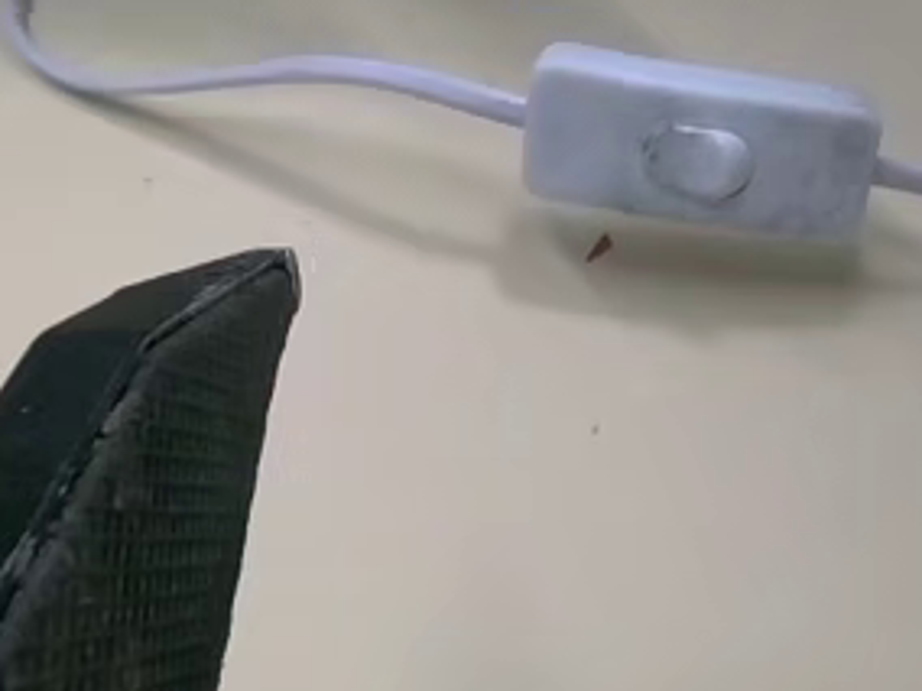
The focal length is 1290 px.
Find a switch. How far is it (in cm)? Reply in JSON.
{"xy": [699, 147], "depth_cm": 21.1}
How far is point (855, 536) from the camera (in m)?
0.198
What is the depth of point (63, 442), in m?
0.068
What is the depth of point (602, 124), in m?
0.211
